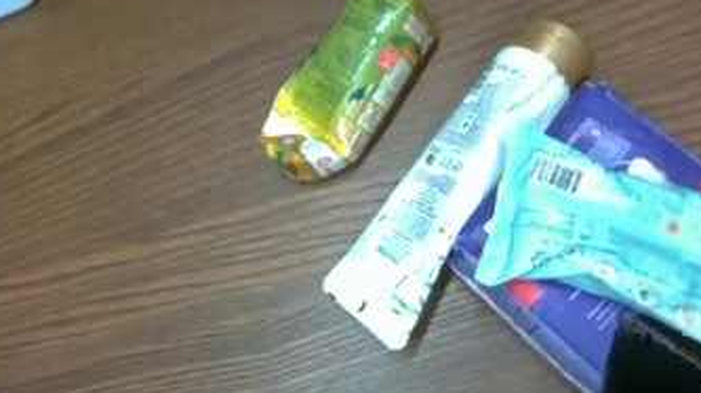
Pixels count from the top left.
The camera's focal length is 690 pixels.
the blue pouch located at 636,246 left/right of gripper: right
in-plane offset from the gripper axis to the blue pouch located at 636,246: right 171mm; down 122mm
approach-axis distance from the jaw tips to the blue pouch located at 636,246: 193mm
